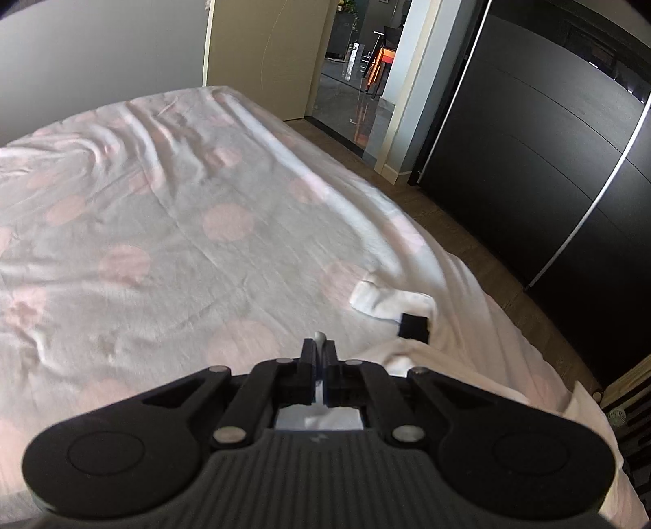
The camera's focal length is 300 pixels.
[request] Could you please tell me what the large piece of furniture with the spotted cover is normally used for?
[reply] It is normally used for sleeping or resting.
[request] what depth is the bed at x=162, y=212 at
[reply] I'd estimate 15 in.
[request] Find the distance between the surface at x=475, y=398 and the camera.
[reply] Estimated at 3 in.
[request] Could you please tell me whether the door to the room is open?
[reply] Yes, it is open.
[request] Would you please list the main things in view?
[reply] A bed with a spotted cover, white fabric with a black end, a door, dark panels, a wooden floor and a black gripper.
